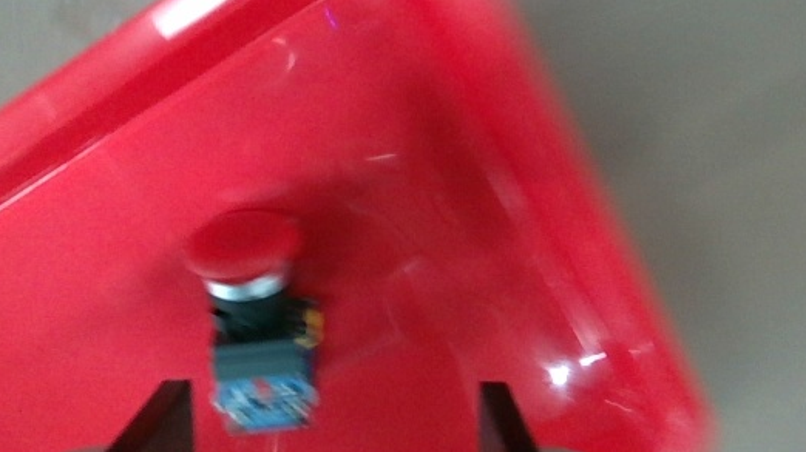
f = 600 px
right or left: to end up in the horizontal centre of the frame, which way does the red-capped button move?
Answer:
Right
Is the width of the red-capped button over 3 inches?
Answer:
No
Which vertical direction in the frame gets the red tray at pixel (343, 77) over to the red-capped button?
Answer:
Down
